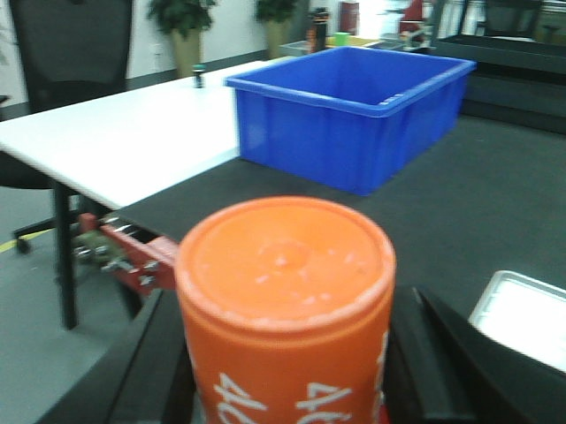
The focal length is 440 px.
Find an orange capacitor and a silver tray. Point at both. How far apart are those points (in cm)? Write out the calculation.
Orange capacitor: pixel (285, 301), depth ≈ 7.8 cm
Silver tray: pixel (526, 313), depth ≈ 54.3 cm
Difference across the image ≈ 32.3 cm
Depth difference = 54.3 - 7.8 = 46.5 cm
Total distance = √(difference across the image² + depth difference²) = √(32.3² + 46.5²) = 56.6 cm
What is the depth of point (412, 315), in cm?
10.4
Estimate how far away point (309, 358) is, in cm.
7.7
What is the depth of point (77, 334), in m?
1.52
